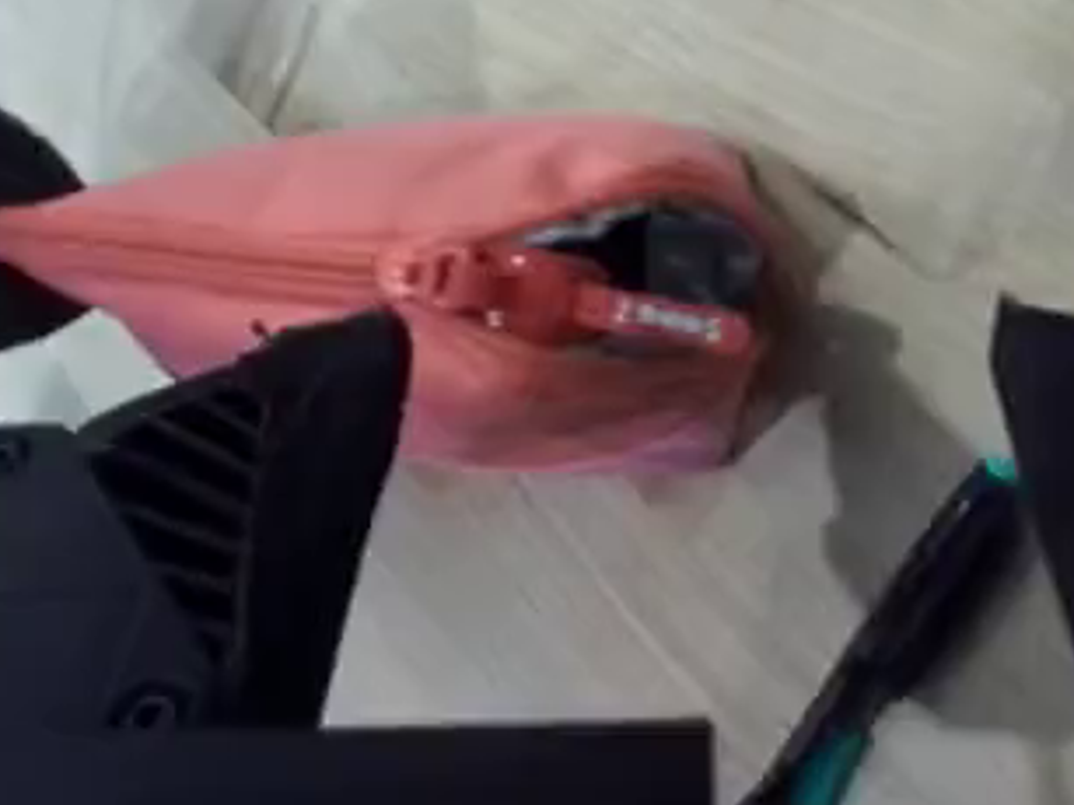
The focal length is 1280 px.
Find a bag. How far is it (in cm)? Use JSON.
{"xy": [564, 239], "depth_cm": 25.2}
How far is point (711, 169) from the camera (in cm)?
26.5
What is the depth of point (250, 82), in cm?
44.1
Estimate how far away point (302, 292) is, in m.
0.274
